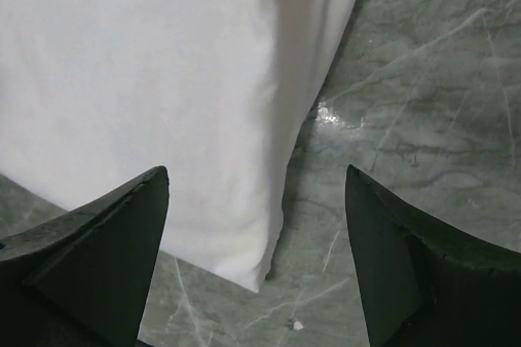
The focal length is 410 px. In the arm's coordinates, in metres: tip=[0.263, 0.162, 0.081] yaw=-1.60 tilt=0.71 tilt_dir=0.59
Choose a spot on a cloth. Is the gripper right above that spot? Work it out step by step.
Cloth: pixel (136, 27)
Where the gripper would land: (320, 126)
Error right in the image ≈ -0.095 m
Error up in the image ≈ 0.048 m
Image right, in the arm's axes = (cos(yaw), sin(yaw)) = (cos(-1.60), sin(-1.60)) = (-0.029, -1.000)
Image up, in the arm's axes = (-sin(yaw), cos(yaw)) = (1.000, -0.029)
Move = error right × image right + error up × image up = -0.095 × (-0.029, -1.000) + 0.048 × (1.000, -0.029) = (0.051, 0.094) m
New position = tip + move = (0.263, 0.162) + (0.051, 0.094) = (0.314, 0.256) m
Length of the move = √(0.051² + 0.094²) = 0.107 m
Lined up (within 0.02 m)? 0.107 ≥ 0.02, so no
